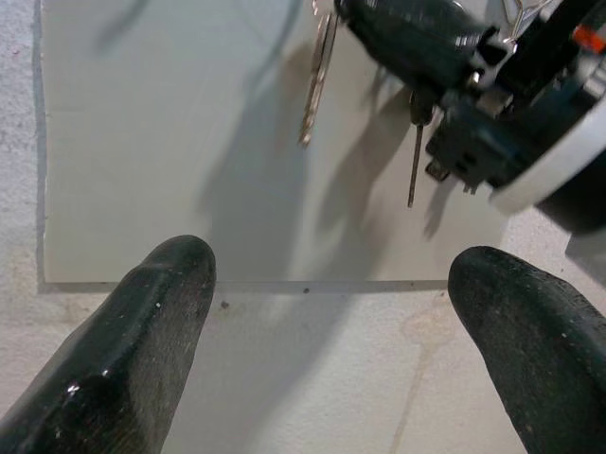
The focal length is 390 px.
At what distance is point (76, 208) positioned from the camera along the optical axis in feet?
0.59

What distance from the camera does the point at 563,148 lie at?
116 millimetres

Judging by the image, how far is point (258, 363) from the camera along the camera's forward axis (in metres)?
0.26

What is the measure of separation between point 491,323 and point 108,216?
0.17 meters

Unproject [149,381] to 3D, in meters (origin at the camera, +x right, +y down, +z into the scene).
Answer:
(-0.026, 0.025, 0.062)

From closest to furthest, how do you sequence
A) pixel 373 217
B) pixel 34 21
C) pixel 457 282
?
pixel 457 282 < pixel 34 21 < pixel 373 217

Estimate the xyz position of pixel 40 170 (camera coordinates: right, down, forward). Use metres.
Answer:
(-0.119, -0.026, 0.170)

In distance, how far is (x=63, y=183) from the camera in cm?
17.5

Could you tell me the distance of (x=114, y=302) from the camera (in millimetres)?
66

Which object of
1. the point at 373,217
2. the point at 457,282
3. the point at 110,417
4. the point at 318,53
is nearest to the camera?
the point at 110,417

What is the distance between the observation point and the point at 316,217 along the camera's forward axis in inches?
9.08

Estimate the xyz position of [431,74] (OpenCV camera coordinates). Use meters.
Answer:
(0.047, -0.058, 0.144)

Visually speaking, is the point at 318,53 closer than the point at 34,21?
No

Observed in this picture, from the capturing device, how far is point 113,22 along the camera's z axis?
0.16 meters

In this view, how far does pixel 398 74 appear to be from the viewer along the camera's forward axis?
0.16 meters

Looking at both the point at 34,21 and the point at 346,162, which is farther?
the point at 346,162

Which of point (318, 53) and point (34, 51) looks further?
point (318, 53)

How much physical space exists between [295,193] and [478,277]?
14.2 cm

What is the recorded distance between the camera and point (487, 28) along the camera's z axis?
0.14 m

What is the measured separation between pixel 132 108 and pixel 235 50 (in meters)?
0.05

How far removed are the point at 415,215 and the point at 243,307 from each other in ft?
0.42

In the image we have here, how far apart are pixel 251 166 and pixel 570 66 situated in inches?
5.55
